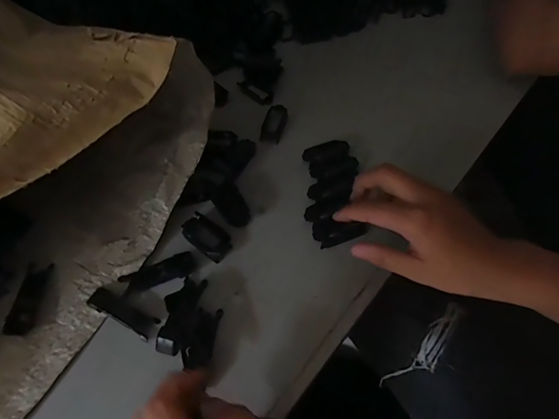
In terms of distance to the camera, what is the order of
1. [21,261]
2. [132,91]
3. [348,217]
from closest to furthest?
[132,91] → [348,217] → [21,261]

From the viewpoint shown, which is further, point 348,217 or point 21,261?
point 21,261

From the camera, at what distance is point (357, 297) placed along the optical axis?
0.342 meters

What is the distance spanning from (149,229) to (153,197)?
0.103 feet

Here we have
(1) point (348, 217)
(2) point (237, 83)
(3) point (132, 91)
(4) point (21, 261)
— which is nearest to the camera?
(3) point (132, 91)

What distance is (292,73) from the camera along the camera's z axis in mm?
496

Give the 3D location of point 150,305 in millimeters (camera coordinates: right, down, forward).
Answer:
(-113, 84, 350)

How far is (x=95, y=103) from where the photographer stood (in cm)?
26.3

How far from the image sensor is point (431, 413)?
1.374 ft

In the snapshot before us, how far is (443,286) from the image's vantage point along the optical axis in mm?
307

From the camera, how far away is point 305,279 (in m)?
0.356

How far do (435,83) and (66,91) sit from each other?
413 mm

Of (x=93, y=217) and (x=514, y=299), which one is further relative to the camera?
(x=93, y=217)

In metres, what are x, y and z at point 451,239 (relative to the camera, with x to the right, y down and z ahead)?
(0.125, 0.022, 0.290)

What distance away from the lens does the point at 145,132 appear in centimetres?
39.8

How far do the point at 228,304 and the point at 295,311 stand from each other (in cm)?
5.9

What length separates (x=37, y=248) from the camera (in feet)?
1.243

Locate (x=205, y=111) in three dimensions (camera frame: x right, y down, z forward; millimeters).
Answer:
(-70, -92, 374)

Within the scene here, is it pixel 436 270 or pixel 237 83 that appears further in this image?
pixel 237 83

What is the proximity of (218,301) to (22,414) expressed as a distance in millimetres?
170

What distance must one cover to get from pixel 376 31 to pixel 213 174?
12.79 inches

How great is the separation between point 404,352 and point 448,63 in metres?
0.354

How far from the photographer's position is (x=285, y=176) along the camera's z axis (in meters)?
0.410
